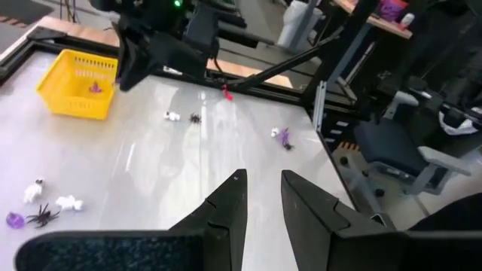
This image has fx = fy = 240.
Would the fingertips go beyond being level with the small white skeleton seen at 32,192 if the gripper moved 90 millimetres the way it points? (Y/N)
N.
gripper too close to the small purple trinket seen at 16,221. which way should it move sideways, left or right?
Right.
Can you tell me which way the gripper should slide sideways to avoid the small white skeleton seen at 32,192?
Right.
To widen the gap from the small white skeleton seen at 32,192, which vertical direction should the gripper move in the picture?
Up.
